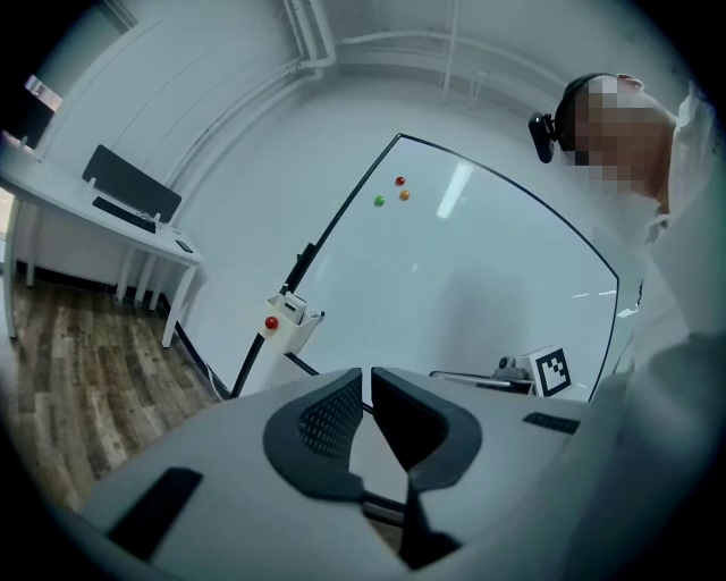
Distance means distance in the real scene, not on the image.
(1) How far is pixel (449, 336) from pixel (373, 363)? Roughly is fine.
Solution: My estimate is 0.22 meters.
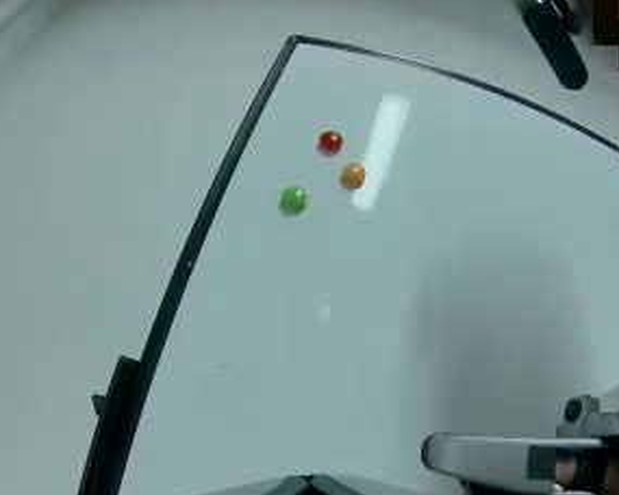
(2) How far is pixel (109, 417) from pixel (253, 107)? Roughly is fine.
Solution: My estimate is 0.44 meters.
